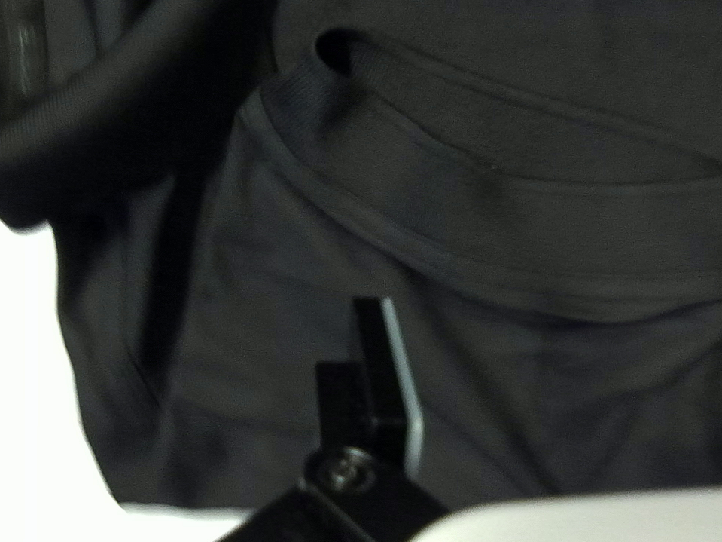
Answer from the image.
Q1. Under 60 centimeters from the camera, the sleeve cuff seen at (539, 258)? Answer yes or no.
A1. Yes

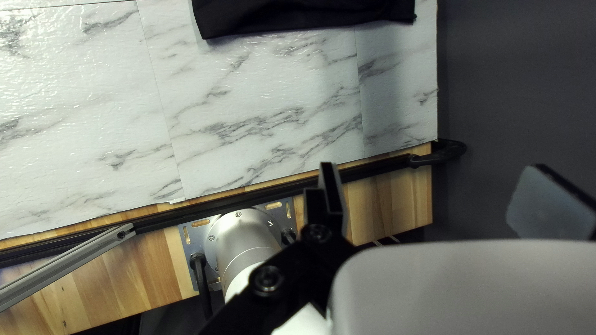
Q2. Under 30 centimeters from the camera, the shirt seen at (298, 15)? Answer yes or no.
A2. No

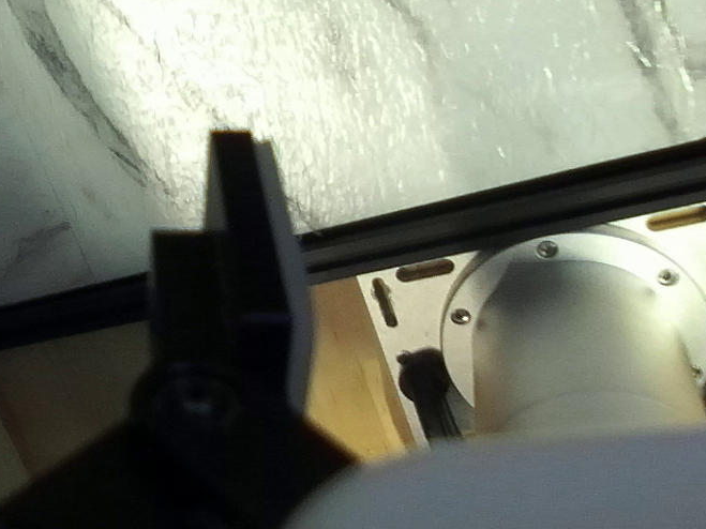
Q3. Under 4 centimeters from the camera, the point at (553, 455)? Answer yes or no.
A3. No

